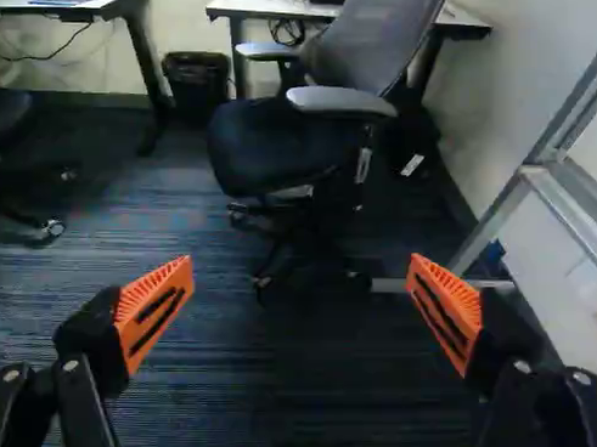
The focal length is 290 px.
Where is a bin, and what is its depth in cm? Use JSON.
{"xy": [196, 80], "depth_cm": 166.3}
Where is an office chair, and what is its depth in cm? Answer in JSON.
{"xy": [350, 51], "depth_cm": 81.3}
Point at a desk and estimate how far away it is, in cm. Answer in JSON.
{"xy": [230, 4], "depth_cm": 120.7}
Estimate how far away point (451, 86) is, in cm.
154.2
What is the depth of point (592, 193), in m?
0.540
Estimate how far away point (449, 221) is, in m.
1.413
